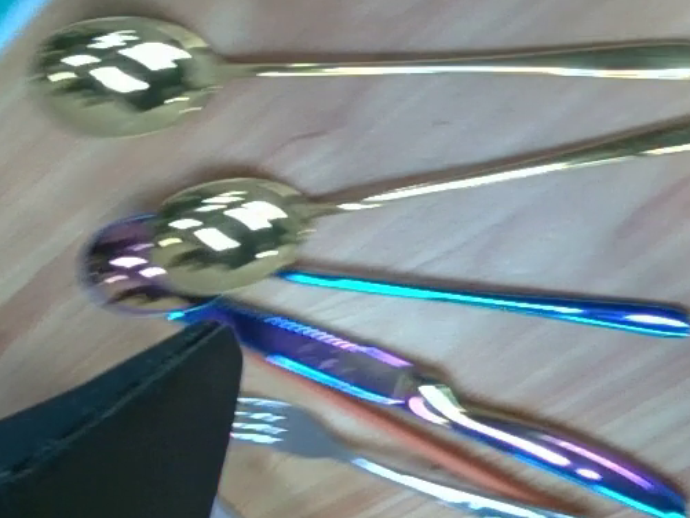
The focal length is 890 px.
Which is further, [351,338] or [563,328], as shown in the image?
[351,338]

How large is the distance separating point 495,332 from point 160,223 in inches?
4.95

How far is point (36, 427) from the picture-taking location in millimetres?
105

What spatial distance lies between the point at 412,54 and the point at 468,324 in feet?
0.319

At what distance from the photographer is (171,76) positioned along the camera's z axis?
30.6 cm

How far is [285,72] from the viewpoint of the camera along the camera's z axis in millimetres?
293

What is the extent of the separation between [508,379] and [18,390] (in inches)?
8.21

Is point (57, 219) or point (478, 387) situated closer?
point (478, 387)

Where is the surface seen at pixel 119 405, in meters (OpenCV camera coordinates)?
(-0.026, 0.017, 0.111)

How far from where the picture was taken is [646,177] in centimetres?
27.0

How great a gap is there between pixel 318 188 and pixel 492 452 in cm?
12.0

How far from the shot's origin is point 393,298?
0.319 m

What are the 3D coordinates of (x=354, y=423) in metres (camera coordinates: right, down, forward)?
(0.005, 0.064, 0.349)

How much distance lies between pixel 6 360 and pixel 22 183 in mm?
84

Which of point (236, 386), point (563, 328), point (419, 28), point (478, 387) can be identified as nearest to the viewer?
point (236, 386)

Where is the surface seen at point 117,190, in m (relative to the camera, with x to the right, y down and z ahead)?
(-0.080, -0.025, 0.335)

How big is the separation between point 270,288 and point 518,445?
0.357 ft

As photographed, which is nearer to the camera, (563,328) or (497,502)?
(563,328)

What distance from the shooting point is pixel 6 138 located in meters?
0.340

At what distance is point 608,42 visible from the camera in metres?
0.256

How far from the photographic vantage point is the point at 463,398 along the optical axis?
0.329 m

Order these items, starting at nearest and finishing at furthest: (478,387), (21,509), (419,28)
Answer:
1. (21,509)
2. (419,28)
3. (478,387)

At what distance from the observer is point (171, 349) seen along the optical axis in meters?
0.135
